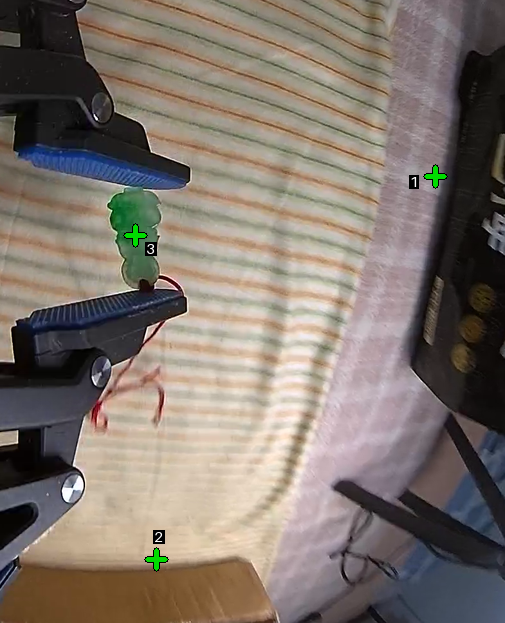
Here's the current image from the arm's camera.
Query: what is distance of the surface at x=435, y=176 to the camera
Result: 8.4 inches.
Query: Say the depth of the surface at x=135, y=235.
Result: 4.5 inches.
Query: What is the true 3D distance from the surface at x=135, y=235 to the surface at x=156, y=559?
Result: 10.3 inches.
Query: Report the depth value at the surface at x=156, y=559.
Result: 10.1 inches.
